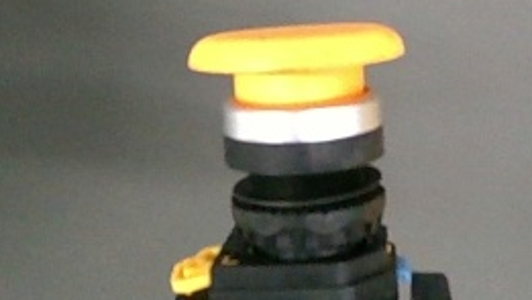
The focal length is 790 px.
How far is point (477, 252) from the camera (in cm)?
35.8
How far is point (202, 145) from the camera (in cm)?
36.2
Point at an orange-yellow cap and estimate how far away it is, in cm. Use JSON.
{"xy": [280, 66], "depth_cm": 13.1}
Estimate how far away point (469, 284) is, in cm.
36.3
